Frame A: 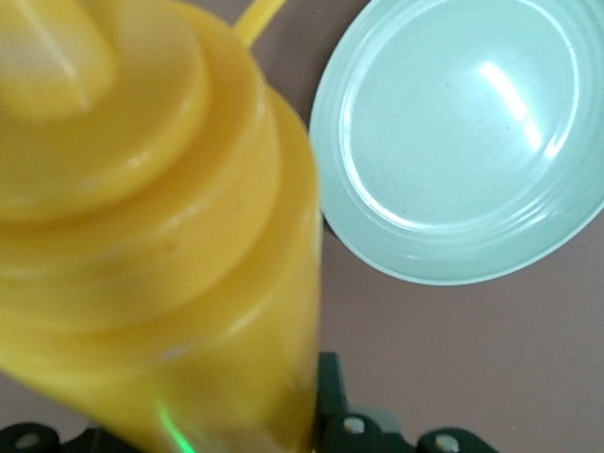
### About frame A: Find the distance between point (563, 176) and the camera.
33.1 centimetres

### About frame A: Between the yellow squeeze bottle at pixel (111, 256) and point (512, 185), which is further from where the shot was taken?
point (512, 185)

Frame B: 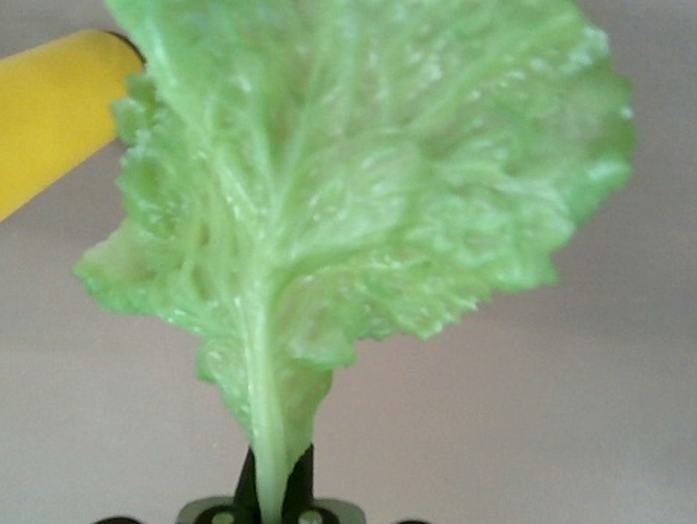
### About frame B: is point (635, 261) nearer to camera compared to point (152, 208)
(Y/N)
N

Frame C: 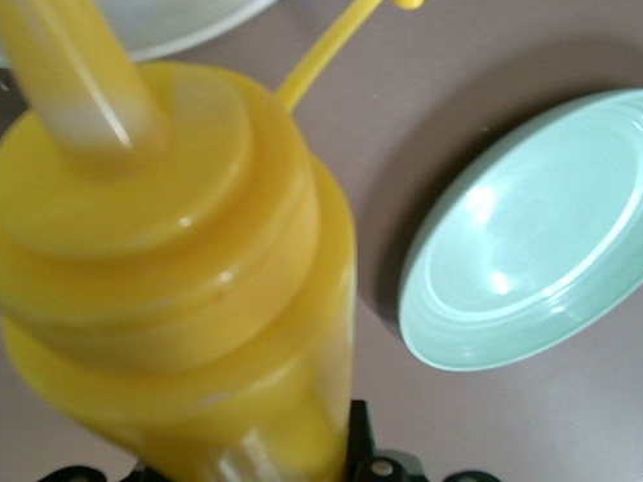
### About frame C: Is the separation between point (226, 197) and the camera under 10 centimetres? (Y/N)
Y

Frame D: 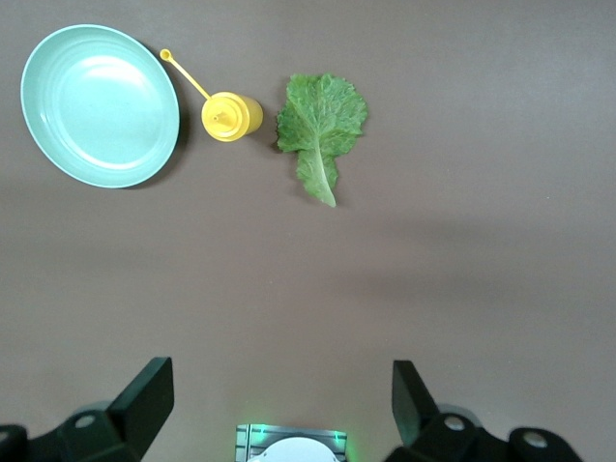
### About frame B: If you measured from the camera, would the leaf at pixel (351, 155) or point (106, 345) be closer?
the leaf at pixel (351, 155)

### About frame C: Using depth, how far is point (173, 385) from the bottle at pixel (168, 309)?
1.2 centimetres

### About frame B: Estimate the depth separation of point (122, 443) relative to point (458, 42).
30.5 centimetres

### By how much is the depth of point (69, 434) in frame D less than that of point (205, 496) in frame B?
33.8 centimetres

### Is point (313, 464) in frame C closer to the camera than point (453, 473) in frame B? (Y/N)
Y

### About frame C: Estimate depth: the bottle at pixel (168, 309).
6.2 centimetres

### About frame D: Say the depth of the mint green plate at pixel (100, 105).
49.5 centimetres

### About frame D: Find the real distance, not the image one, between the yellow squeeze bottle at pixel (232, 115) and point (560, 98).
43.9 centimetres

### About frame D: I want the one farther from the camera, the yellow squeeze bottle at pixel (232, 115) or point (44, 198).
point (44, 198)

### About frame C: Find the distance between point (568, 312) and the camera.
34.7 centimetres

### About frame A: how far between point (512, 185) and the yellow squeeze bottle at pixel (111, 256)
31.8 centimetres

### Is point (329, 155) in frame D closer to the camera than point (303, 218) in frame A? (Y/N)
N

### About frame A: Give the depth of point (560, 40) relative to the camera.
29.1 centimetres

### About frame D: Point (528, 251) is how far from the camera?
56.2 centimetres

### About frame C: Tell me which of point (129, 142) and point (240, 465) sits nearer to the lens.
point (129, 142)

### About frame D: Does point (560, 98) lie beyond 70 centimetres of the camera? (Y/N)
N

